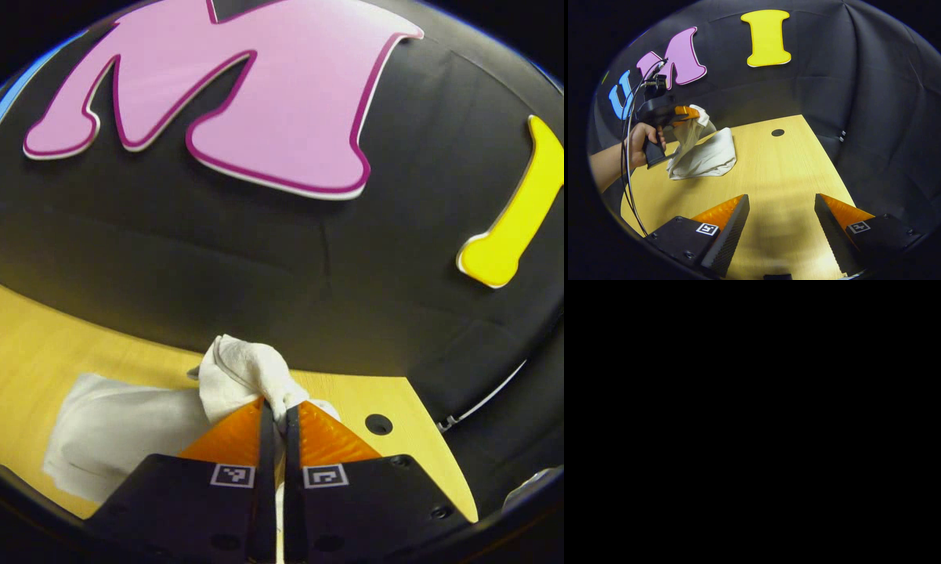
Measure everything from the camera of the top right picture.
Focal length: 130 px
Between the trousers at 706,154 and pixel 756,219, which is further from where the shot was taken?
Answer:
the trousers at 706,154
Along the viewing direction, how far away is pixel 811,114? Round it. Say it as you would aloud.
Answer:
sixty-two centimetres
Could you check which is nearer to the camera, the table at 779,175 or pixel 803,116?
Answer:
the table at 779,175
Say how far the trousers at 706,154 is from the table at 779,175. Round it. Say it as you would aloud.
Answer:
twenty-nine centimetres
